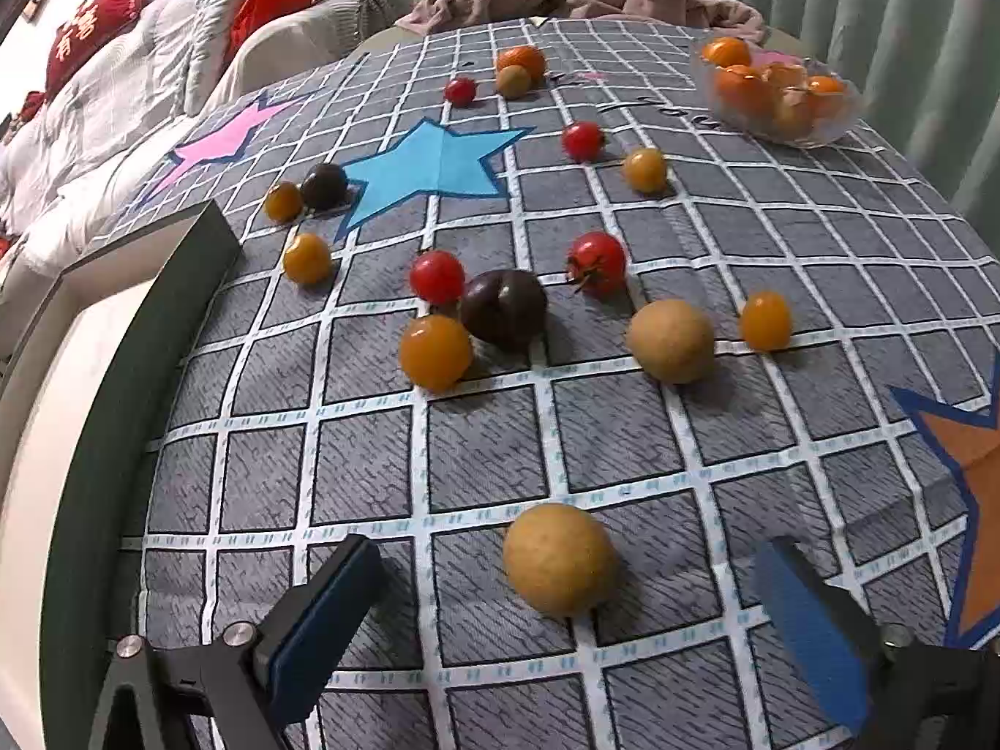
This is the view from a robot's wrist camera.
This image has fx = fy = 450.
> How far from the camera would you say the tan fruit at x=560, y=558 is? Measure in inches.
~3.7 inches
> How wide do my fingers need to spread to hold the tan fruit at x=560, y=558? Measure in inches.
~1.1 inches
